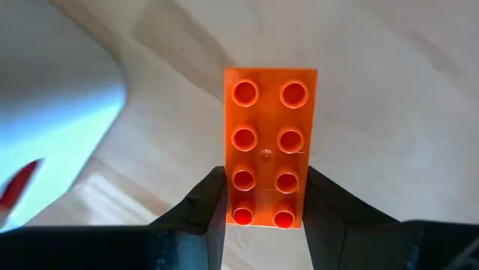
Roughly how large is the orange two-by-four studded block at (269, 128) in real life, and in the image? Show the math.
Real span ≈ 5.9 cm
Edges: (267, 225), (271, 68)
Span in the image = √((271 − 267)² + (225 − 68)²) = 157 px
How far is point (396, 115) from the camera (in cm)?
12.9
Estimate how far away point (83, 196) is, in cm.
17.4
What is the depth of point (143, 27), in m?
0.132
